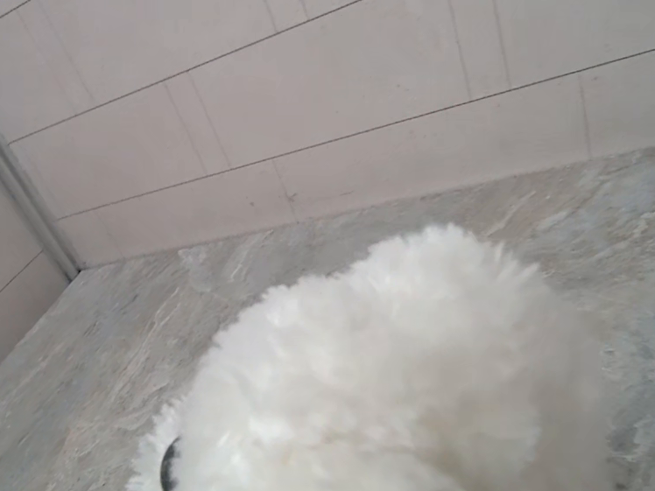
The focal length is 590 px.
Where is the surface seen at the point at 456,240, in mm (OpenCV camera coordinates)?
(24, 0, 117)

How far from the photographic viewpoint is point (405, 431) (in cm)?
8.1

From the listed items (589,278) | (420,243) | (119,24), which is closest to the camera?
(420,243)

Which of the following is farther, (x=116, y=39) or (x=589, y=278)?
(x=116, y=39)

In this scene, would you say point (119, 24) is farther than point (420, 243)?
Yes

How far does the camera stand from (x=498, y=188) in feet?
2.000

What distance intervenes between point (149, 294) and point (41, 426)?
0.201 m

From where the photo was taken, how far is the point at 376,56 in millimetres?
626

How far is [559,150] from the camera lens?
0.625 m

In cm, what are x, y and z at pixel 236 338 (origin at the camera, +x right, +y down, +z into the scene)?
(-1.6, 1.5, 9.7)

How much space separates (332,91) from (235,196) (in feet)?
0.624

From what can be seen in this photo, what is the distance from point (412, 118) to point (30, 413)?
0.502m

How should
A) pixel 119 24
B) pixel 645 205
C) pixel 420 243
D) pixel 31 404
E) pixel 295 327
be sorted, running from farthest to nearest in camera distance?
pixel 119 24, pixel 31 404, pixel 645 205, pixel 420 243, pixel 295 327

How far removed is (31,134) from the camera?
2.641 ft

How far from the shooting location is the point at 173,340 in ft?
1.986

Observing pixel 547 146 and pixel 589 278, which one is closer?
pixel 589 278

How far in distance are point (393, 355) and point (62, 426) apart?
557 mm

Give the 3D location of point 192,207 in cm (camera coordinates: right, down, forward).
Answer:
(-18.8, -4.3, 79.5)

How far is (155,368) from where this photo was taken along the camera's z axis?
0.576 meters

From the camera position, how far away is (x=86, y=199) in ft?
2.762

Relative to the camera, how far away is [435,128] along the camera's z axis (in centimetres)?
64.8

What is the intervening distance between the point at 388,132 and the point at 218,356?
1.932 feet

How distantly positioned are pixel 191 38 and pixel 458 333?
64.1 cm
